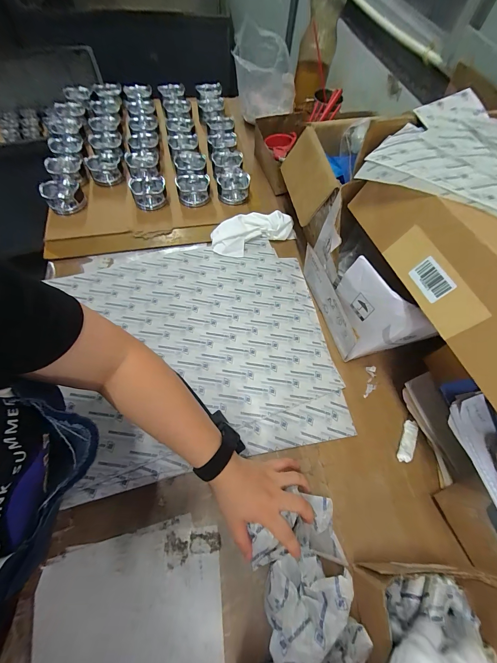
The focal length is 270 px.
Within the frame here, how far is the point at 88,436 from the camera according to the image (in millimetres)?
292

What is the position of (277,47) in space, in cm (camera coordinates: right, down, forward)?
(7.9, -76.7, 74.2)

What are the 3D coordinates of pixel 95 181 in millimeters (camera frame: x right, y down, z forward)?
(-392, -384, 705)

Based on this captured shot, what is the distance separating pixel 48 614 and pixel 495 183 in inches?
30.10

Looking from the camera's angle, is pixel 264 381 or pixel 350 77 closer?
pixel 264 381

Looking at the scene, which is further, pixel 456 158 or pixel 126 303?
pixel 126 303

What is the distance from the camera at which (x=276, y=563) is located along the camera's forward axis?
0.34m

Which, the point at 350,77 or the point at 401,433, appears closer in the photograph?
the point at 401,433

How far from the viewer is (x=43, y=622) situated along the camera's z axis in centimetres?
34.2

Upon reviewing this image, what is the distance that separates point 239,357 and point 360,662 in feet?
1.33

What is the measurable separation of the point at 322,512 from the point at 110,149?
0.94 meters

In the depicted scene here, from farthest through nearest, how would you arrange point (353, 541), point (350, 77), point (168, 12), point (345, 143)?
1. point (168, 12)
2. point (350, 77)
3. point (345, 143)
4. point (353, 541)

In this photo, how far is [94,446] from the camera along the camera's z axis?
288mm

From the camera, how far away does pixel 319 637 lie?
0.967 feet

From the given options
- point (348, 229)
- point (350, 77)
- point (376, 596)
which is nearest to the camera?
point (376, 596)

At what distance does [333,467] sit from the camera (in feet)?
1.48

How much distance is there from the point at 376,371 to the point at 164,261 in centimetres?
49.8

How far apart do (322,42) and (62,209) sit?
0.85 metres

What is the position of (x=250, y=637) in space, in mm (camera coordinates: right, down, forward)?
(2, 392, 352)

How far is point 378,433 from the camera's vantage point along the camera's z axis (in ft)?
1.57

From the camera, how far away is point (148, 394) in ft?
1.10

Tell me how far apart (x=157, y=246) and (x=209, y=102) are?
1.911 ft

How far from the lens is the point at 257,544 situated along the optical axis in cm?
34.4
